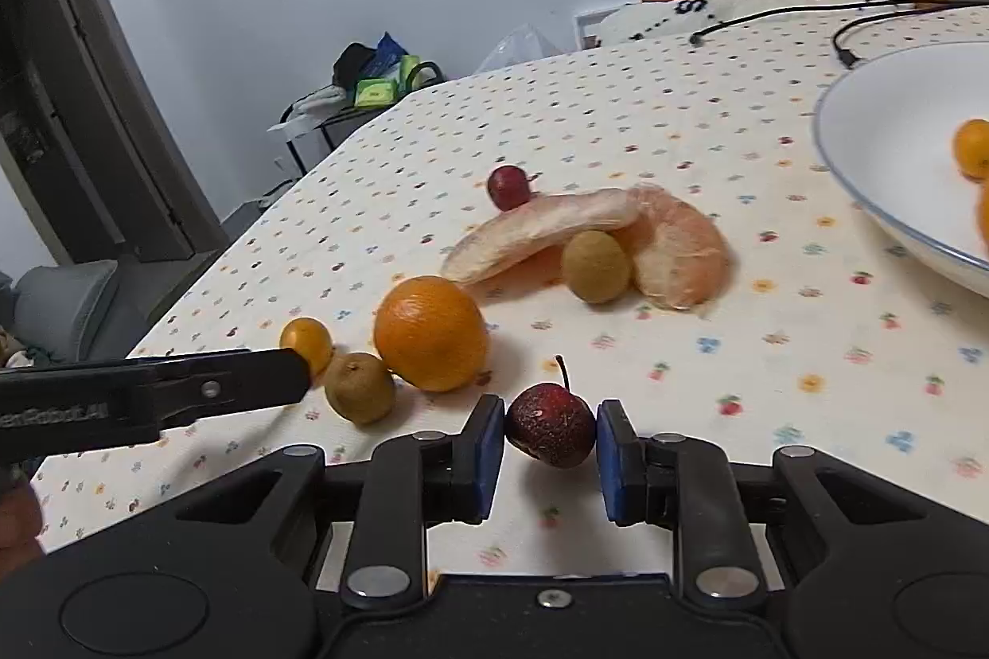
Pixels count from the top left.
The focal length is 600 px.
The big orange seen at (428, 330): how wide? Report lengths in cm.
around 4.1 cm
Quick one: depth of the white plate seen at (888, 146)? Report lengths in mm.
around 224 mm
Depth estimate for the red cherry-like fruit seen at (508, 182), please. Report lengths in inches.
around 11.7 in
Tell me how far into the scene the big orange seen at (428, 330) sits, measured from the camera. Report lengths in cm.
around 19.0 cm
